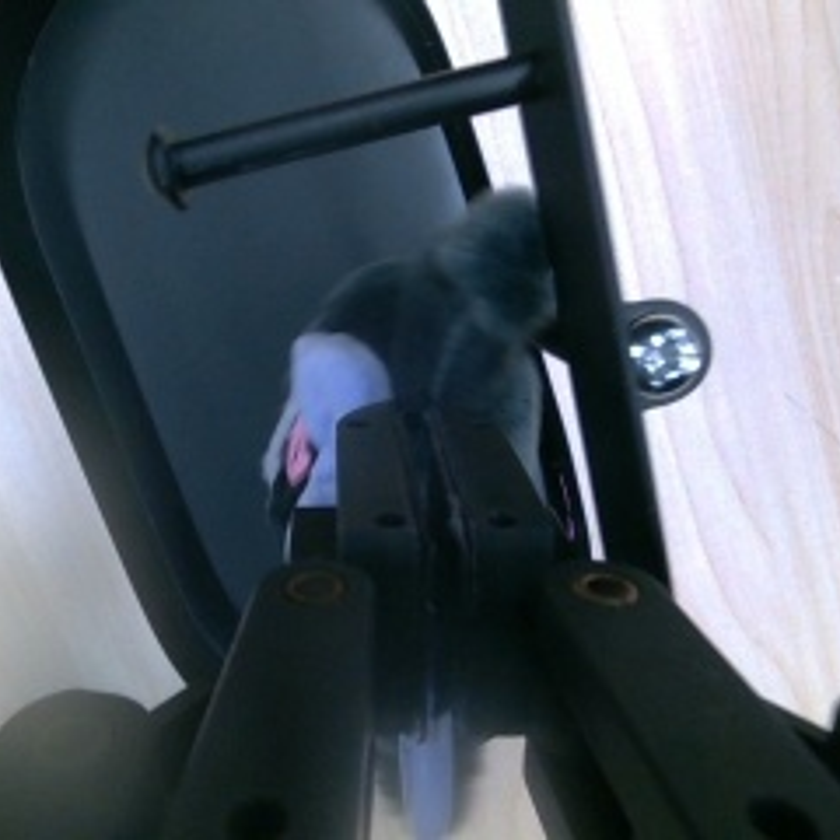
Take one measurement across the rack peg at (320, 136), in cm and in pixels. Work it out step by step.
Actual span: about 3.9 cm
Endpoints: (152, 174), (542, 87)
Span in pixels = sqrt((542 - 152)^2 + (174 - 87)^2) = 400 px
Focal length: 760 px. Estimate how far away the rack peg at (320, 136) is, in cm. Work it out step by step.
Distance = focal length * actual span / span in pixels = 760 * 3.9 / 400 = 7.4 cm
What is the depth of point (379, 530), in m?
0.077
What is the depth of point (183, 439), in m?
0.279
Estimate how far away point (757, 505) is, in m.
0.273
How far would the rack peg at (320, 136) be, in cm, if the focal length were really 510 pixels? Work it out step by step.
Distance = focal length * actual span / span in pixels = 510 * 3.9 / 400 = 5.0 cm
